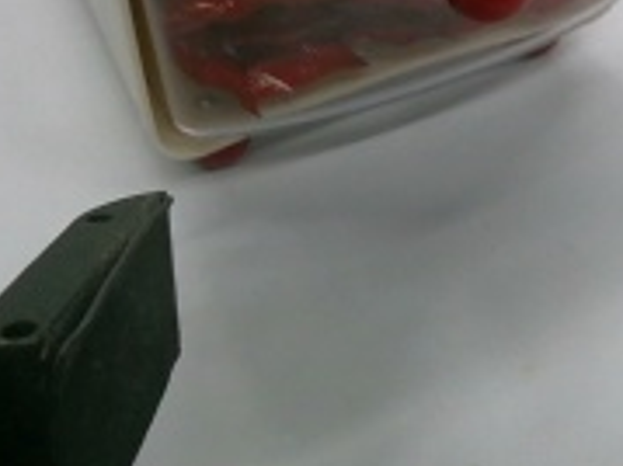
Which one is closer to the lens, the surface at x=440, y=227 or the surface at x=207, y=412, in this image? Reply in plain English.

The surface at x=207, y=412 is the nearer one.

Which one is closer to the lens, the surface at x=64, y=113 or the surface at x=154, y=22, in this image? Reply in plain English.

The surface at x=154, y=22 is the nearer one.

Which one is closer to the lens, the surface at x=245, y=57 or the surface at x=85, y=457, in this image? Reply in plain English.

The surface at x=85, y=457 is the nearer one.

